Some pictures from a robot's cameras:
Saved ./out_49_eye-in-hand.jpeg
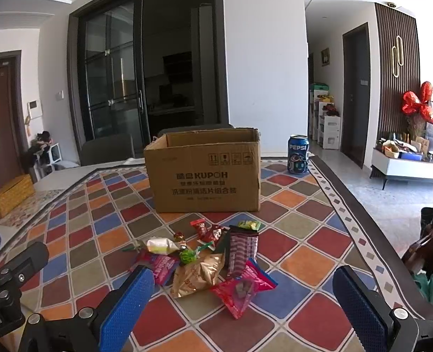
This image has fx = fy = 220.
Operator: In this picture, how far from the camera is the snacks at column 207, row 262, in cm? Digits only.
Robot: 26.8
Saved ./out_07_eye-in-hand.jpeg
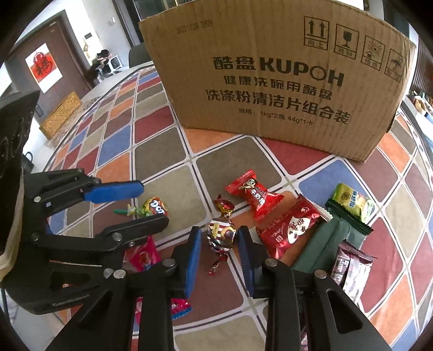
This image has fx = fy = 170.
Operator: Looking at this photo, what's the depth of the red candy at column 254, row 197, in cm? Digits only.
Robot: 12.2
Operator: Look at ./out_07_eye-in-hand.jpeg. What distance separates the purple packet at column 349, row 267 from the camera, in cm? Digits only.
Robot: 7.7
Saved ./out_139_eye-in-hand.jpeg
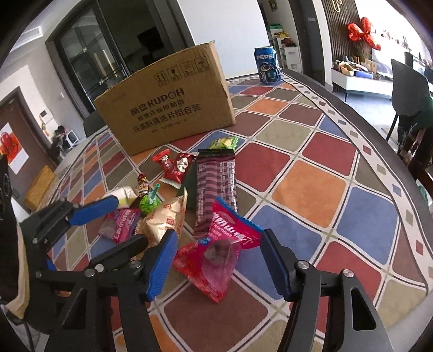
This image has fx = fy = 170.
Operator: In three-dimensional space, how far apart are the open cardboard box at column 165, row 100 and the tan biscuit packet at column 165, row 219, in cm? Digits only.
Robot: 19.0
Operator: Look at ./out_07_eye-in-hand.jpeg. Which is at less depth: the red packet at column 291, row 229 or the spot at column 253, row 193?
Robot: red packet at column 291, row 229
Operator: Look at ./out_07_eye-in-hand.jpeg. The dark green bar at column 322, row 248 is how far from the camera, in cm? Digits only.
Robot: 9.7
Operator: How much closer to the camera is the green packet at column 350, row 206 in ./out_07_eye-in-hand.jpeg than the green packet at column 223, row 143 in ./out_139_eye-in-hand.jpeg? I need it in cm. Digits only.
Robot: 11.9
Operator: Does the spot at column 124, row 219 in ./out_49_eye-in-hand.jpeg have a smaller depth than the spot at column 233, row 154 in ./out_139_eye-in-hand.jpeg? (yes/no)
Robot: no
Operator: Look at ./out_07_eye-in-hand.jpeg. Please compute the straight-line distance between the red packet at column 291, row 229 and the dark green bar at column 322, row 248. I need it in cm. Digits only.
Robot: 3.0
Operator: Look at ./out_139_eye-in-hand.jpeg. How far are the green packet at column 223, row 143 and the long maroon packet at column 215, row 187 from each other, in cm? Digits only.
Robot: 8.2
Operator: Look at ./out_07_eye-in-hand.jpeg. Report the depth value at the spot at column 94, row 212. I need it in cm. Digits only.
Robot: 16.8
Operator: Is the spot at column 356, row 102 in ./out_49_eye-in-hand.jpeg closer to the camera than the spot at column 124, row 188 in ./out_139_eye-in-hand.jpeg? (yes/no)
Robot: no
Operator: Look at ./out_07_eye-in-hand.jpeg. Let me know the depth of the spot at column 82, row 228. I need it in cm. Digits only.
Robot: 15.9
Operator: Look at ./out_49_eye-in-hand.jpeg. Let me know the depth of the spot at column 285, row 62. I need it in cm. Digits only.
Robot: 137.0
